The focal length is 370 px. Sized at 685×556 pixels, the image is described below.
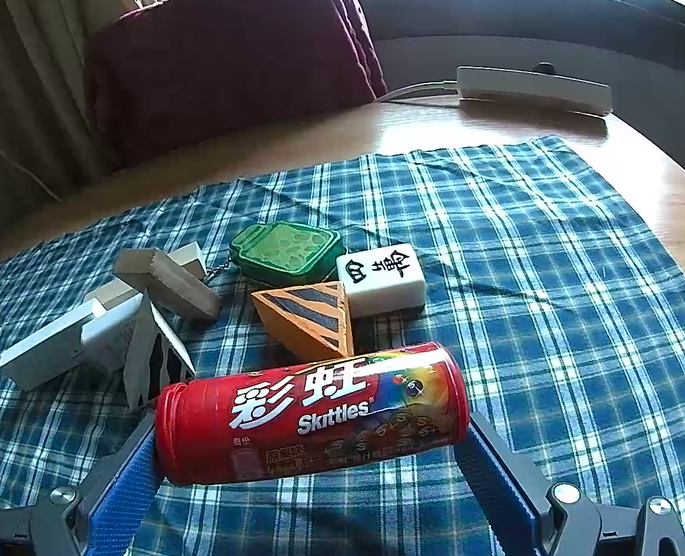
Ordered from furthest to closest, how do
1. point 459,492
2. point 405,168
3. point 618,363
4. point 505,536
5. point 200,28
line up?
point 200,28 → point 405,168 → point 618,363 → point 459,492 → point 505,536

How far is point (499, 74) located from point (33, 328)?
0.523m

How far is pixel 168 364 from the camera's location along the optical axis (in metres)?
0.156

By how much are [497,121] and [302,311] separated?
319 millimetres

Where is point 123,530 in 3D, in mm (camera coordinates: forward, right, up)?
(63, -53, -61)

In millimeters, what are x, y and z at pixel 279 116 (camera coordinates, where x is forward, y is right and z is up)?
(460, -80, 217)

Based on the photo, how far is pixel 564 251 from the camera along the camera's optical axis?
0.186m

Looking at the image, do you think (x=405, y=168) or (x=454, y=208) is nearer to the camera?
(x=454, y=208)

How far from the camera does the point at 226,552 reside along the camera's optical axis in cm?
10.4

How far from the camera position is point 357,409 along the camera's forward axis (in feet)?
0.298

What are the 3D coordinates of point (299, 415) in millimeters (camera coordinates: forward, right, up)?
(91, -11, -35)

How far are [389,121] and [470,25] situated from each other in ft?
1.192

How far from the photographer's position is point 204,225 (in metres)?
0.275

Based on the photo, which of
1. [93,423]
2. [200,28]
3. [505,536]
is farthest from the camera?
[200,28]

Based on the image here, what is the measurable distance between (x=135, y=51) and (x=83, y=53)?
5.69 inches

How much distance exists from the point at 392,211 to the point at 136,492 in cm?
21.4

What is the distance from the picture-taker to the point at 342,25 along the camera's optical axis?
0.382 metres

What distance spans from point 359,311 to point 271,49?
404 mm

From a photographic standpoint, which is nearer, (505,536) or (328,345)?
(505,536)

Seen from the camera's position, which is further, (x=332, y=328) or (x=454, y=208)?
(x=454, y=208)

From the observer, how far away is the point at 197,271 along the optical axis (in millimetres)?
215

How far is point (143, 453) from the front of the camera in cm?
8.1

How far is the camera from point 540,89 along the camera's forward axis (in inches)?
13.35
